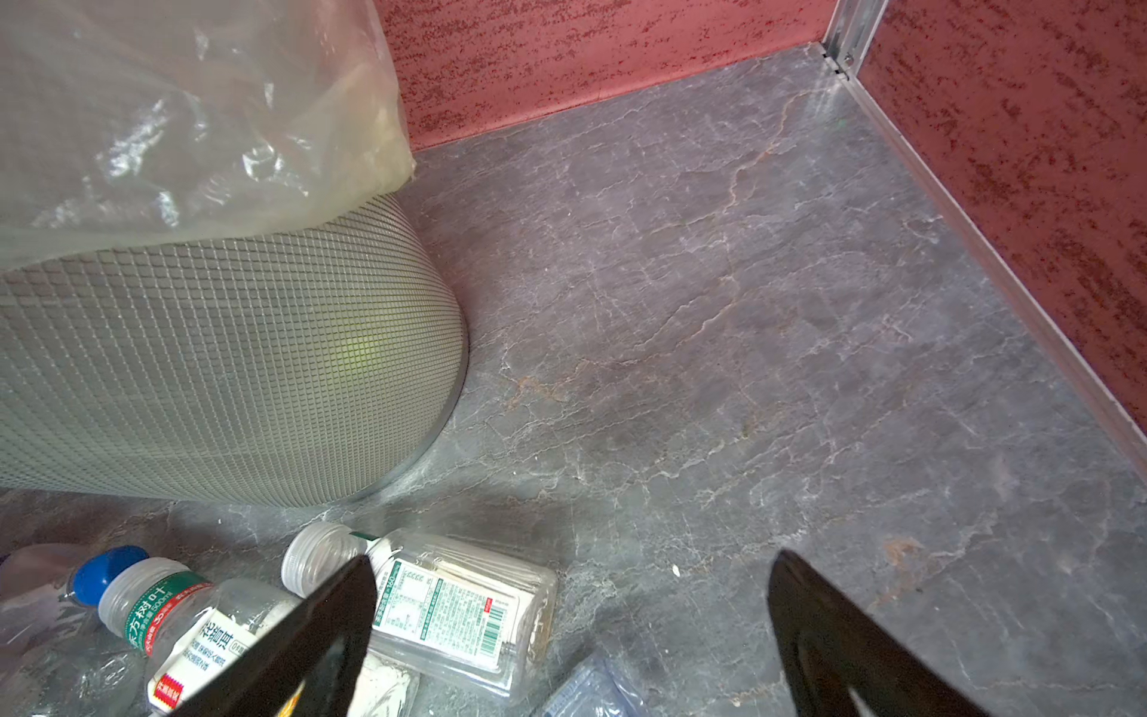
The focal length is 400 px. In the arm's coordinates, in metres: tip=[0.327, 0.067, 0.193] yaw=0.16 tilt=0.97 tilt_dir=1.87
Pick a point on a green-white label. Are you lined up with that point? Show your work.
Green-white label: pixel (177, 586)
Going straight down, the gripper lands at: (621, 578)
Error right in the image ~ -0.278 m
Error up in the image ~ -0.001 m
Image right, in the arm's axes = (cos(yaw), sin(yaw)) = (cos(0.16), sin(0.16)) = (0.987, 0.159)
Image up, in the arm's axes = (-sin(yaw), cos(yaw)) = (-0.159, 0.987)
Move = error right * image right + error up * image up = -0.278 * (0.987, 0.159) + (-0.001) * (-0.159, 0.987) = (-0.274, -0.045) m
Goal = tip + move = (0.327, 0.067) + (-0.274, -0.045) = (0.053, 0.022) m
Distance to move = sqrt((-0.274)**2 + (-0.045)**2) = 0.278 m
Lined up (within 0.02 m)? 0.278 >= 0.02, so no
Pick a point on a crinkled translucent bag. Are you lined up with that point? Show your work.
Crinkled translucent bag: pixel (205, 118)
Going straight down, the gripper lands at: (621, 578)
Error right in the image ~ -0.076 m
Error up in the image ~ 0.093 m
Image right, in the arm's axes = (cos(yaw), sin(yaw)) = (cos(0.16), sin(0.16)) = (0.987, 0.159)
Image up, in the arm's axes = (-sin(yaw), cos(yaw)) = (-0.159, 0.987)
Move = error right * image right + error up * image up = -0.076 * (0.987, 0.159) + 0.093 * (-0.159, 0.987) = (-0.090, 0.080) m
Goal = tip + move = (0.327, 0.067) + (-0.090, 0.080) = (0.237, 0.147) m
Distance to move = sqrt((-0.090)**2 + 0.080**2) = 0.120 m
Lined up (within 0.02 m)? 0.120 >= 0.02, so no
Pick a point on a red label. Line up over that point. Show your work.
Red label: pixel (169, 688)
Going straight down, the gripper lands at: (621, 578)
Error right in the image ~ -0.234 m
Error up in the image ~ -0.045 m
Image right, in the arm's axes = (cos(yaw), sin(yaw)) = (cos(0.16), sin(0.16)) = (0.987, 0.159)
Image up, in the arm's axes = (-sin(yaw), cos(yaw)) = (-0.159, 0.987)
Move = error right * image right + error up * image up = -0.234 * (0.987, 0.159) + (-0.045) * (-0.159, 0.987) = (-0.224, -0.082) m
Goal = tip + move = (0.327, 0.067) + (-0.224, -0.082) = (0.103, -0.015) m
Distance to move = sqrt((-0.224)**2 + (-0.082)**2) = 0.239 m
Lined up before the move (within 0.02 m)? 0.239 >= 0.02, so no
